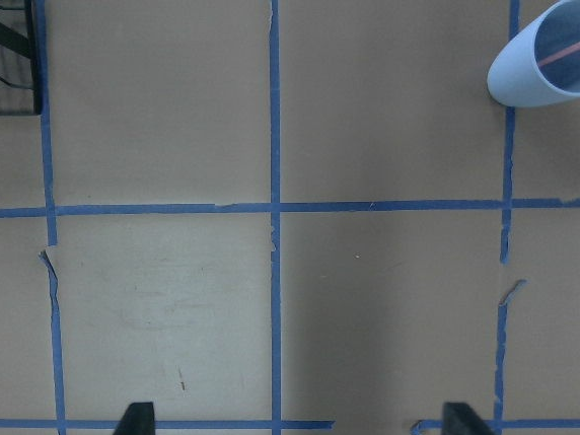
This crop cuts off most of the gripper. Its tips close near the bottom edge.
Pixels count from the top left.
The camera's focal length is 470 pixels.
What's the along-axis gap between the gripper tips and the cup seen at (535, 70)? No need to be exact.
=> 10 in
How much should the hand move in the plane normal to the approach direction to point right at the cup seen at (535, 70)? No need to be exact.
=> 8 in to the right and 7 in up
